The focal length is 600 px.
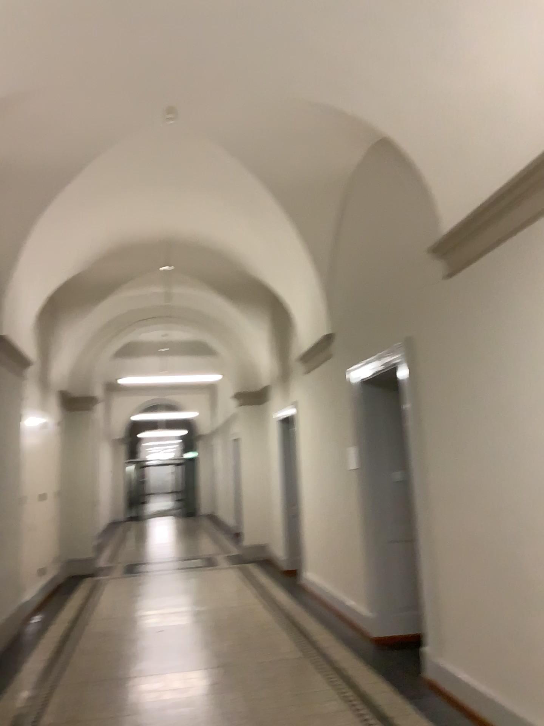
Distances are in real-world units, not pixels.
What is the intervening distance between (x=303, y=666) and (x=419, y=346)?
259 cm

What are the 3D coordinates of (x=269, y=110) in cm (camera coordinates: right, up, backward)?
(-1, 200, -495)

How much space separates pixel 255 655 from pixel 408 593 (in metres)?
1.40

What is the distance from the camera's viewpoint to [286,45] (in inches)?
165

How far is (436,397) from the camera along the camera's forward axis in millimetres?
4117

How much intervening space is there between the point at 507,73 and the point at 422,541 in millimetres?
2956

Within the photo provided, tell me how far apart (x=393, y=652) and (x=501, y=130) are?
3.75m

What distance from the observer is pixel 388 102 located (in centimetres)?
406

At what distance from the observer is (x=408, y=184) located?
4293mm

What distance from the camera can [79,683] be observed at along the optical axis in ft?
14.6

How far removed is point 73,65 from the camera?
4.36 metres

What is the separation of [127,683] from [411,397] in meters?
2.96

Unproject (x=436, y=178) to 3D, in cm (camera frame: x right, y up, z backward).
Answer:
(109, 116, -397)

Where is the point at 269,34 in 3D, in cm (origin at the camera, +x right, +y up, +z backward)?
(-1, 218, -410)

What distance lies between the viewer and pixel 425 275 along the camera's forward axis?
419cm

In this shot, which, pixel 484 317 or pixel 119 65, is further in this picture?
pixel 119 65

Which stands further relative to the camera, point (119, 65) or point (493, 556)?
point (119, 65)

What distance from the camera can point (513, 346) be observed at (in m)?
3.33

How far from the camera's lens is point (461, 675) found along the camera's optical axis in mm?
3635

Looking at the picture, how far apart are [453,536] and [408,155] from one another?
98.9 inches
